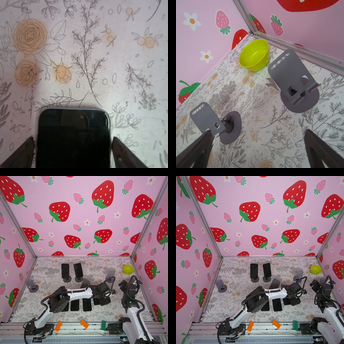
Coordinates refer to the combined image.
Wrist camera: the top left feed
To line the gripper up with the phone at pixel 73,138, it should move 0 mm to the right and 3 mm up.
